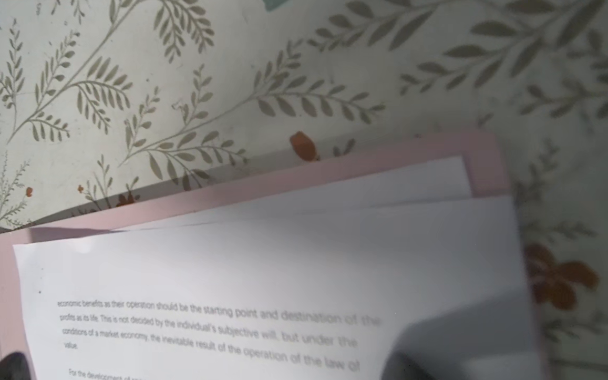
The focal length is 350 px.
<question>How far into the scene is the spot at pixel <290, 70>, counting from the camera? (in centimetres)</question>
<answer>It's about 11.4 cm away.</answer>
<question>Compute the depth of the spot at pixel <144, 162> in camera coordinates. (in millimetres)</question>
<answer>Looks like 138 mm.</answer>
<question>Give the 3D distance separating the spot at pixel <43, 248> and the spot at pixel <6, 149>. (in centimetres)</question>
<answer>The distance is about 7.1 cm.</answer>
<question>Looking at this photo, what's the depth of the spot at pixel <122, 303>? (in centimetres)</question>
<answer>It's roughly 14.2 cm from the lens.</answer>
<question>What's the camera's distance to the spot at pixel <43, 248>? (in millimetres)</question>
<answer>Roughly 154 mm.</answer>
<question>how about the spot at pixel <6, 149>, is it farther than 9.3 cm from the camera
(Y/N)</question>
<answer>Y</answer>
